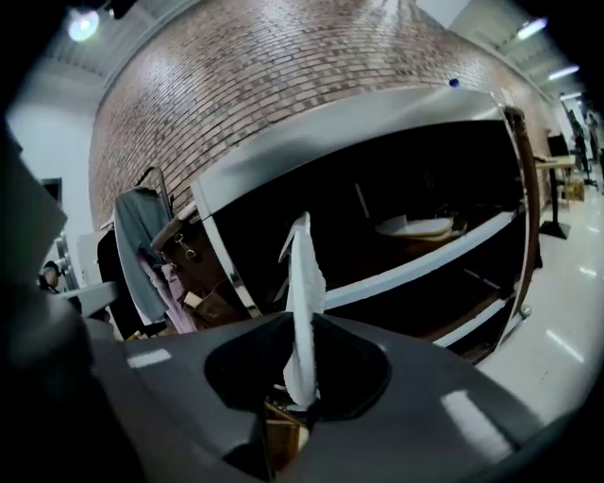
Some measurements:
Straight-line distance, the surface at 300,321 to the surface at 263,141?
Approximately 24 cm.
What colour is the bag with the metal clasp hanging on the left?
Brown
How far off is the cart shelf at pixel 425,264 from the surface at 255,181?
Roughly 33 cm.
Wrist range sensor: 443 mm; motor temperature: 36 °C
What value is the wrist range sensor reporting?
The wrist range sensor reports 443 mm.
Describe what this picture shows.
A fisheye view from a gripper shows a thin white object held upright in front of a metal-framed shelf unit, with a brick wall behind and cloth and a brown bag hanging at the left.
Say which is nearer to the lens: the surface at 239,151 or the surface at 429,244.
The surface at 239,151 is nearer the lens.
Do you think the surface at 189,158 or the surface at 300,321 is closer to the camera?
That's the surface at 300,321.
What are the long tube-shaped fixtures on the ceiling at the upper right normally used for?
Lighting the room
